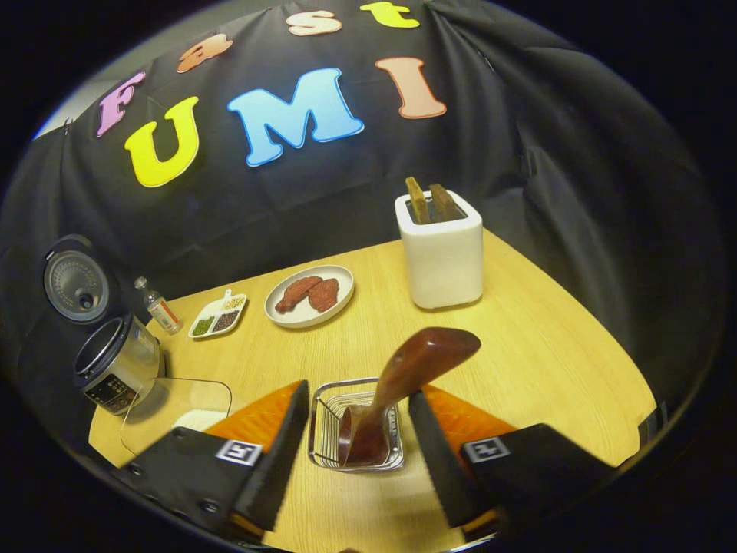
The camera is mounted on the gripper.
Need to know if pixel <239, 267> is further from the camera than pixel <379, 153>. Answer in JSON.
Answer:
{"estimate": true}
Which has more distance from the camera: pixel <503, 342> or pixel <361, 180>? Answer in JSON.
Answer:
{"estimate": "pixel <361, 180>"}
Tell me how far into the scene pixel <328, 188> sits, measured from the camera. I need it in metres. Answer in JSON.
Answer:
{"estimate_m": 0.675}
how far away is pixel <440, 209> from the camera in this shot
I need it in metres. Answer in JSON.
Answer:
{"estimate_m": 0.322}
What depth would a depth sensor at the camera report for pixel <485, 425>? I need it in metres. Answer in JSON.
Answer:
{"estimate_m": 0.082}
